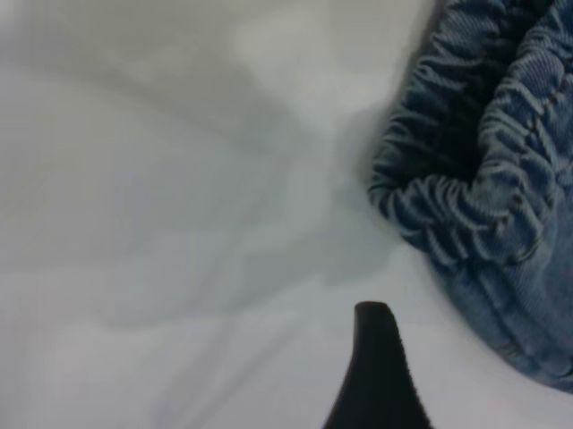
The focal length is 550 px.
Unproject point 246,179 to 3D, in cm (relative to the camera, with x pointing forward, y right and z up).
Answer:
(16.0, -1.3, 1.2)

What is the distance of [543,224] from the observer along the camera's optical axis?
6.70 inches

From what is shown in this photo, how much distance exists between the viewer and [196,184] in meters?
0.155

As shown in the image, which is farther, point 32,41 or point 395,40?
point 395,40

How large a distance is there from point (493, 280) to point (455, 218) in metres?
0.044

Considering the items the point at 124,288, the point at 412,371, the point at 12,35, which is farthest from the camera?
the point at 412,371

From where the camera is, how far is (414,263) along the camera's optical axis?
7.85 inches

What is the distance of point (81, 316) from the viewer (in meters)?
0.158

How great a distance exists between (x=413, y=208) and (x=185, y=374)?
0.091 m

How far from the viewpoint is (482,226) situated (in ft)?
0.511

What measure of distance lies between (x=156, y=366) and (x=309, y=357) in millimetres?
55

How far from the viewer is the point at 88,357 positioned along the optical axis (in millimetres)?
164

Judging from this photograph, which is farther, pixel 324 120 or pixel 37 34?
pixel 324 120

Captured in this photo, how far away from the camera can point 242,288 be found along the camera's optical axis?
0.176m

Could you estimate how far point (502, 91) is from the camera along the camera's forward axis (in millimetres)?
154

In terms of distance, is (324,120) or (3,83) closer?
(3,83)

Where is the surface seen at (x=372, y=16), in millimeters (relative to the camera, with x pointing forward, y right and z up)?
(154, 22, 57)

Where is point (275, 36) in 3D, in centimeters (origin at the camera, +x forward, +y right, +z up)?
(14.6, -0.5, 4.9)

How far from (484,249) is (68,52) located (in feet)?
0.412

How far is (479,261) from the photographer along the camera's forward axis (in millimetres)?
180

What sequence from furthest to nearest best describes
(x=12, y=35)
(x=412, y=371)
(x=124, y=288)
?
(x=412, y=371) → (x=124, y=288) → (x=12, y=35)

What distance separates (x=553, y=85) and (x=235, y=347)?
127mm

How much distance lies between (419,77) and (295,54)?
0.037 m
